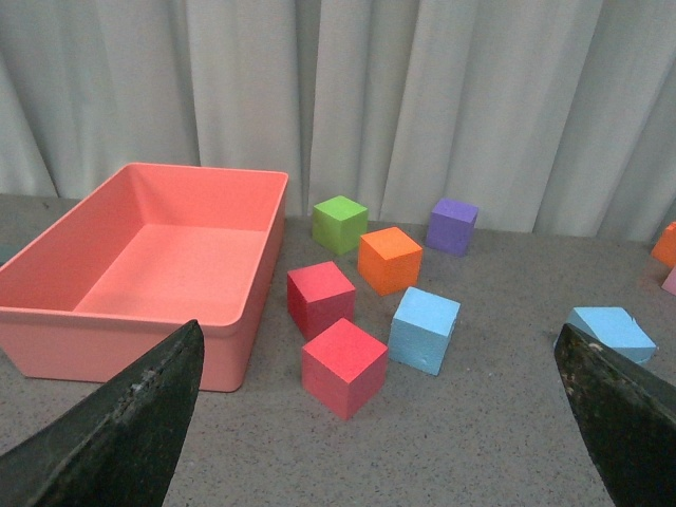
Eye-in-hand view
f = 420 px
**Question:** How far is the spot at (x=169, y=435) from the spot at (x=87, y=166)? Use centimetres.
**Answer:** About 78.3 cm

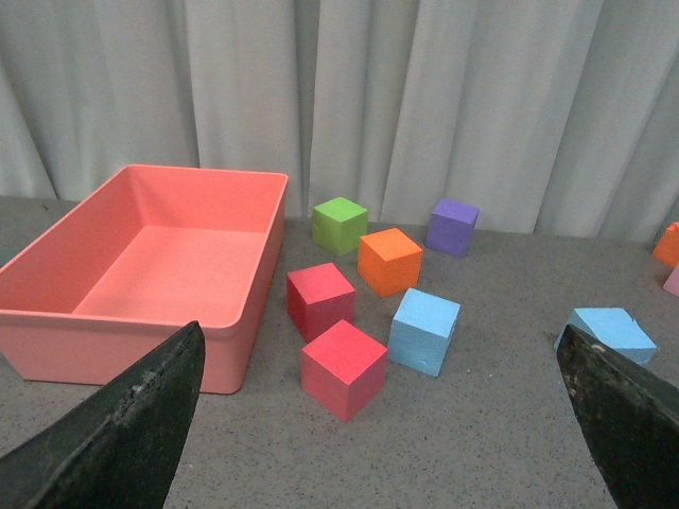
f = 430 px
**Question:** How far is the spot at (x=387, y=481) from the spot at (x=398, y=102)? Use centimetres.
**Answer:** About 50.8 cm

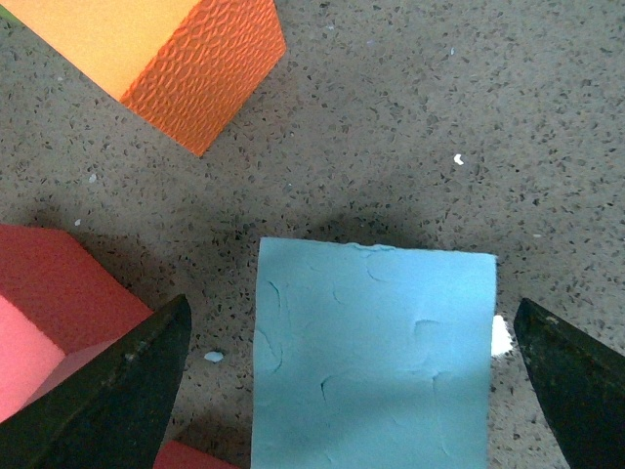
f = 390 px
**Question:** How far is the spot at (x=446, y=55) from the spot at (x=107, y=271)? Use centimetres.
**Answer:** About 16.8 cm

